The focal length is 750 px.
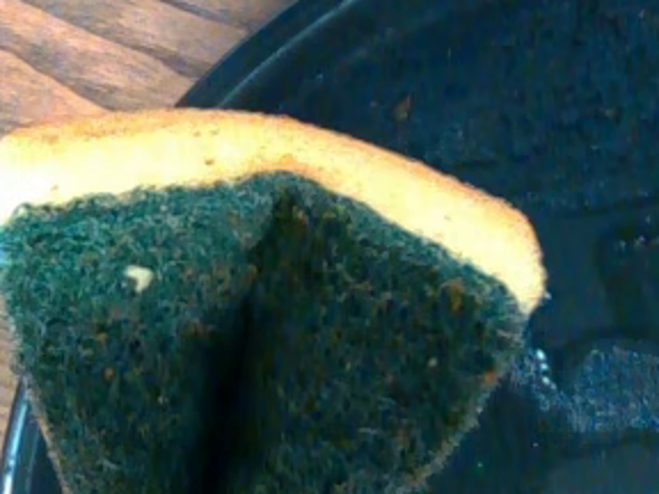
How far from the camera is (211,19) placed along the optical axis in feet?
0.663

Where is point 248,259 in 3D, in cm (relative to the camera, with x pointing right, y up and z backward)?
(-0.8, -0.1, -7.3)

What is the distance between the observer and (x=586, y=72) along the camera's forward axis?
21.1cm

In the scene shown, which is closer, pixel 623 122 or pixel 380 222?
pixel 380 222

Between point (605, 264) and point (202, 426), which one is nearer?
point (202, 426)

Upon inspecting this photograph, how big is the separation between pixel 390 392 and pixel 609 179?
159 mm

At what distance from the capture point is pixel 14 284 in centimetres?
6.6

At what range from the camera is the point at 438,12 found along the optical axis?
0.203 metres

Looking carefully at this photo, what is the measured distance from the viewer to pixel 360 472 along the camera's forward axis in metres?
0.072

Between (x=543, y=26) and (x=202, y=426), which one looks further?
(x=543, y=26)

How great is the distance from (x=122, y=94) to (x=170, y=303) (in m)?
0.144

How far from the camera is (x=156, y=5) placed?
0.657 feet

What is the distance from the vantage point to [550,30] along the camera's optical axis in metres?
0.209

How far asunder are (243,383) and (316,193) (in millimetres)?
20

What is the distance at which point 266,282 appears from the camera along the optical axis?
73 millimetres

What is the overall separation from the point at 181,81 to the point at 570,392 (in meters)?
0.135

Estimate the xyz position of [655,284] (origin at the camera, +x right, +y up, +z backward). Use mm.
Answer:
(85, -11, -215)

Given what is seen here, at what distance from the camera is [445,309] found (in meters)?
0.070

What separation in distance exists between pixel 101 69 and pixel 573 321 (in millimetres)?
144

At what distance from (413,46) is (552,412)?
105 mm

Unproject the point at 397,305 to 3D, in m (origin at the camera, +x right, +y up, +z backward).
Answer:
(0.006, -0.005, -0.070)
